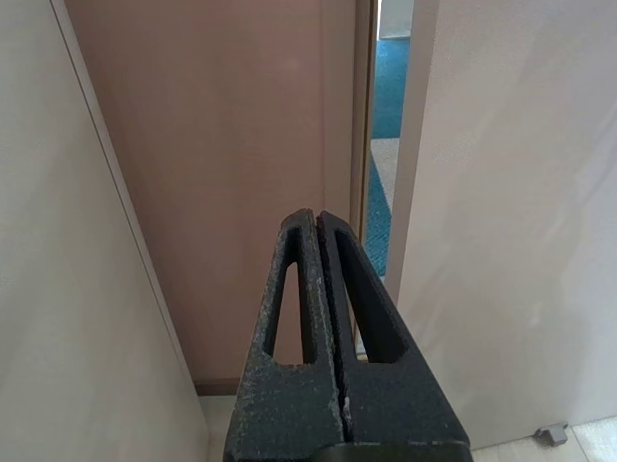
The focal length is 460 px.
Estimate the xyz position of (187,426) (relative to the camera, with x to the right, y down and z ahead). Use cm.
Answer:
(-19.6, 31.7, 72.8)

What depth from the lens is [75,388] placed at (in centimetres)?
39.1

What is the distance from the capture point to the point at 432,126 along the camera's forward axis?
473 mm

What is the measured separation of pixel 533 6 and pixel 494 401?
67.9cm

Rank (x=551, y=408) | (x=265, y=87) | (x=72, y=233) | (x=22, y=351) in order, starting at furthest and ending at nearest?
(x=551, y=408) → (x=265, y=87) → (x=72, y=233) → (x=22, y=351)

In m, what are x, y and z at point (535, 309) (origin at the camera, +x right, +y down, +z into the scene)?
(0.327, 0.114, 0.692)

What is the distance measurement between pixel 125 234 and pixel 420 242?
362mm

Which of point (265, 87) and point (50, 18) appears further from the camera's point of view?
point (265, 87)

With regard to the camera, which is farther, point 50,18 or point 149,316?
point 149,316

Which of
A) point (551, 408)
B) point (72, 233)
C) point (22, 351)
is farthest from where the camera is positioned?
point (551, 408)

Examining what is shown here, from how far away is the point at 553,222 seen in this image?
1.921 feet

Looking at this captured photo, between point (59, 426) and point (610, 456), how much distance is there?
980 mm

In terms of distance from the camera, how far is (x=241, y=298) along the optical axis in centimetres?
82.0

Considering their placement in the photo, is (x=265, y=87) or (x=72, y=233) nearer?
(x=72, y=233)

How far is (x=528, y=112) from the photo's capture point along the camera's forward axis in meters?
0.477

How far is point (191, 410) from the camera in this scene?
2.494 feet

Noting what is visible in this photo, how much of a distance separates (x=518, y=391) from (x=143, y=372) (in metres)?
0.651

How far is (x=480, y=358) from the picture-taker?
750 mm

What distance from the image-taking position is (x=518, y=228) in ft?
1.905

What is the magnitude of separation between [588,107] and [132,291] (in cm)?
54.4

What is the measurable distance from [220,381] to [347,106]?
618mm

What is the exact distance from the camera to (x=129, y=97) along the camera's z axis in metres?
0.570

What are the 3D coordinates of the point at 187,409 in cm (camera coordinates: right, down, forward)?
(-20.0, 29.4, 74.2)
